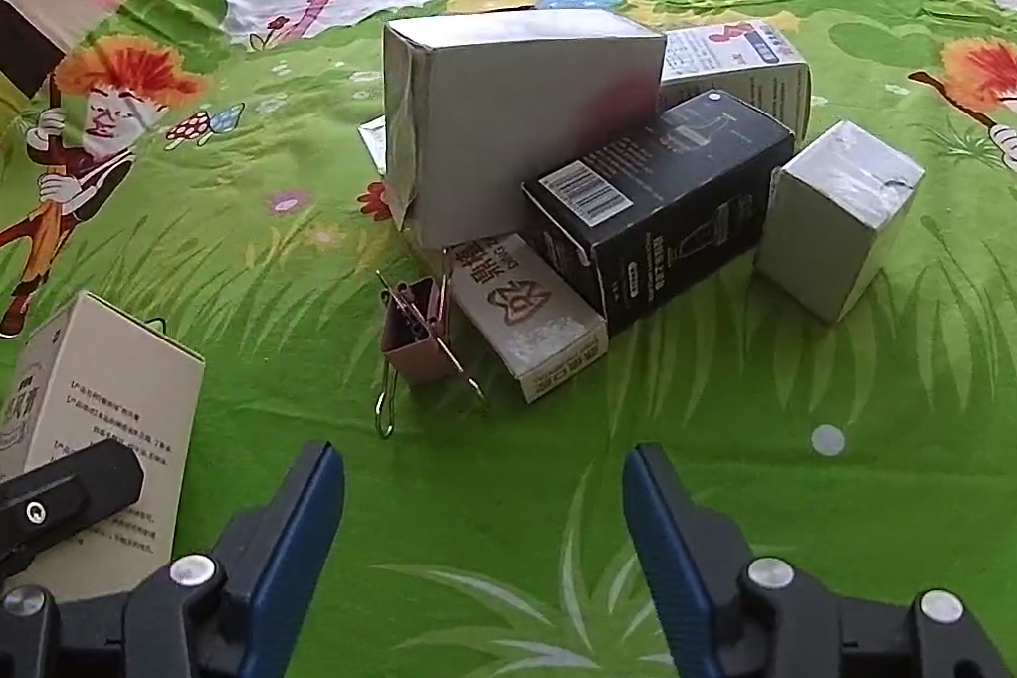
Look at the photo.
in this photo, which way does the small silver box at pixel (838, 216) have to slide to end up at the black box at pixel (658, 200): right or left?
1: left
2: right
1: left
Which horizontal direction in the frame leads the small silver box at pixel (838, 216) to the large silver box at pixel (515, 120)?
1: left
2: right
1: left
To bring the narrow white box at pixel (528, 309) to the small silver box at pixel (838, 216), should the robot move it toward the left or the right side of the image?
1: left
2: right
2: right
in the picture, is the white printed box at pixel (750, 66) down or up relative to the black box at pixel (658, 200)?
1: up
2: down
1: up
